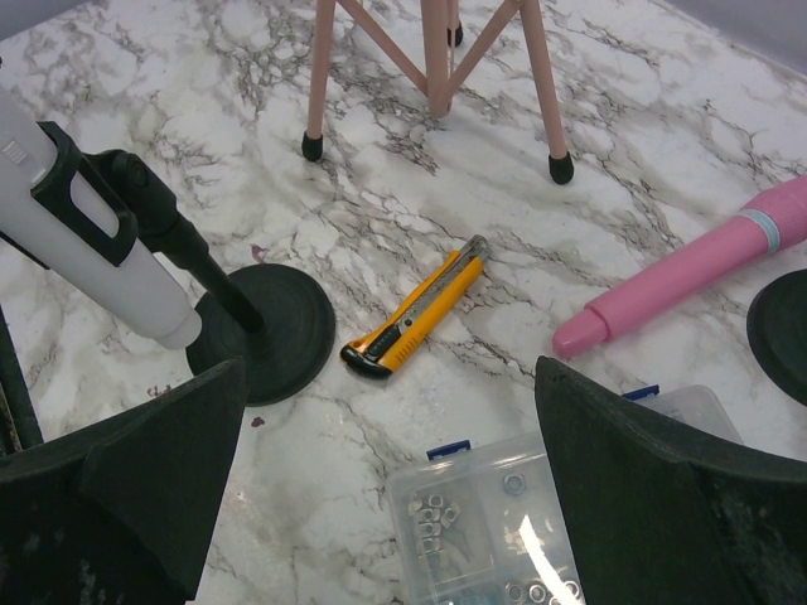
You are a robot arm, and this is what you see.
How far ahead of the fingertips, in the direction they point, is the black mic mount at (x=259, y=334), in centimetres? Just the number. 14.0
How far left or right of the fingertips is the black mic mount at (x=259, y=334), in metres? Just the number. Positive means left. 0.104
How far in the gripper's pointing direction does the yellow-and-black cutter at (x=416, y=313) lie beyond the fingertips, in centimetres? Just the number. 15.0
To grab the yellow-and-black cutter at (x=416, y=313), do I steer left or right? right
